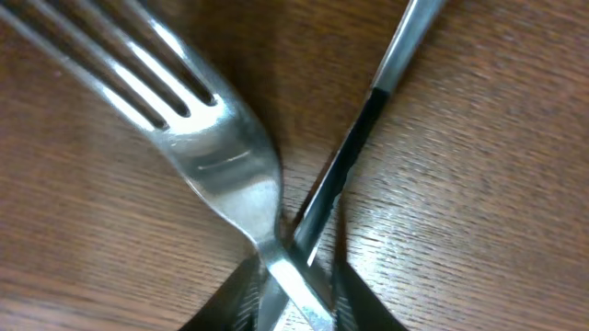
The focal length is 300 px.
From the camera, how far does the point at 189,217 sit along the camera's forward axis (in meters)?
0.09

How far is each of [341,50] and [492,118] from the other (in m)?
0.04

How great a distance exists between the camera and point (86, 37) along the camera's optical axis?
67 millimetres

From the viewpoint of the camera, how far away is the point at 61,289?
10.8cm

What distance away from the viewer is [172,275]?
102 millimetres

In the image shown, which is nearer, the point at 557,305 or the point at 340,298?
the point at 340,298

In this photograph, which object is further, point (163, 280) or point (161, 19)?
point (163, 280)

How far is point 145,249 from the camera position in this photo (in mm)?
97

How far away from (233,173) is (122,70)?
0.04m

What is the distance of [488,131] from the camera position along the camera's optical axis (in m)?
0.07

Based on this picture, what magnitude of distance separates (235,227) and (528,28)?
0.09 metres

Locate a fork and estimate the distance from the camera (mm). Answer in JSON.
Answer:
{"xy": [212, 156], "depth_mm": 76}

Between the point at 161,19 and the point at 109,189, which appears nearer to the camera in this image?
the point at 161,19

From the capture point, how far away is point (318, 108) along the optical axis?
0.235 feet

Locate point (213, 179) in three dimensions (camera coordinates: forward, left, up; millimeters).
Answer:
(79, 21, -4)

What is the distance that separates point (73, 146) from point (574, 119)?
0.13 m

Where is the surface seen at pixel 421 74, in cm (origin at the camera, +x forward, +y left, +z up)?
(6.7, -2.9, 2.0)

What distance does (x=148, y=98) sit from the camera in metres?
0.07
